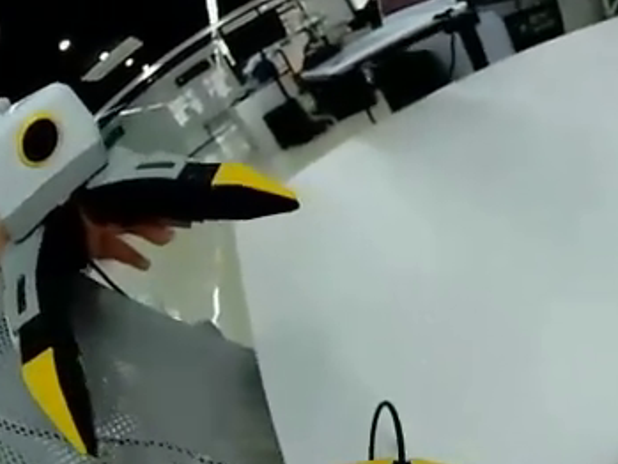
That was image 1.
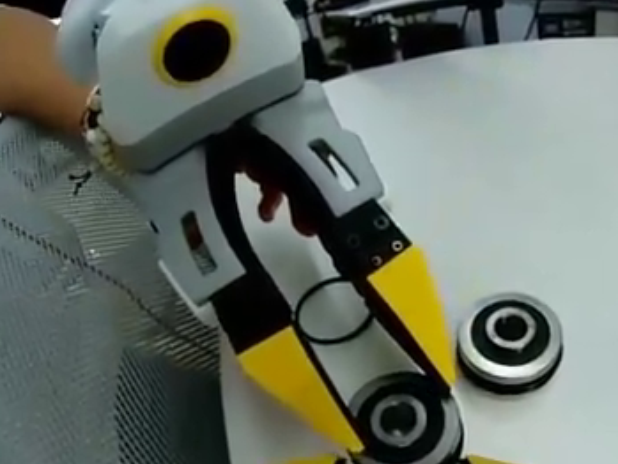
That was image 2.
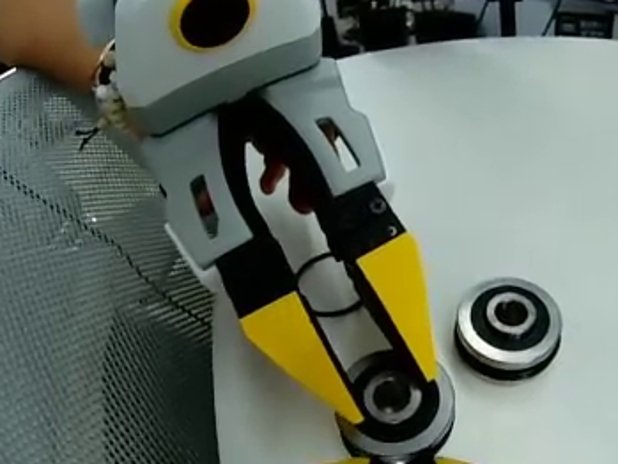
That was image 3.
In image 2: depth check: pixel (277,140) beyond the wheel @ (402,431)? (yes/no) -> Yes.
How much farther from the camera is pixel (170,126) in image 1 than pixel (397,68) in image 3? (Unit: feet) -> 15.2 ft.
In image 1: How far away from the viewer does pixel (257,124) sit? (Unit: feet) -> 11.8 ft.
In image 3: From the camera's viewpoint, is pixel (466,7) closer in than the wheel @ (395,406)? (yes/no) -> No.
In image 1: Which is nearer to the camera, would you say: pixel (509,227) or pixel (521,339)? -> Pixel (521,339).
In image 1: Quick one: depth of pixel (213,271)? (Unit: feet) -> 8.0 ft.
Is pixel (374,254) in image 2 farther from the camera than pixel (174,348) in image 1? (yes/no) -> No.
